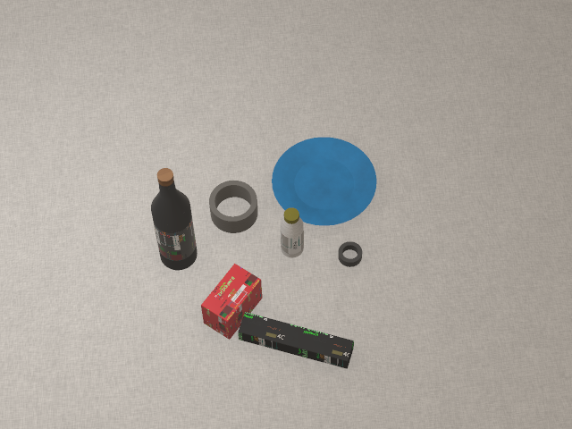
**Question:** Give me the depth of pixel (334, 165). Use metres.
**Answer:** 2.83 meters

**Question:** Based on this photo, what's the distance between the plate at (324, 180) and the bottle at (173, 223)? Use metres.
**Answer:** 0.40 meters

**Question:** How far is the box at (296, 340) to pixel (263, 329)? Use metres.
**Answer:** 0.07 meters

**Question:** The bottle at (173, 223) — depth? Use metres.
**Answer:** 2.55 meters

**Question:** From where this photo was taken, how far away is the plate at (324, 180)? Use metres.
**Answer:** 2.81 meters

**Question:** How far off is pixel (230, 78) from whoever took this picture? Use metres.
**Answer:** 2.95 meters

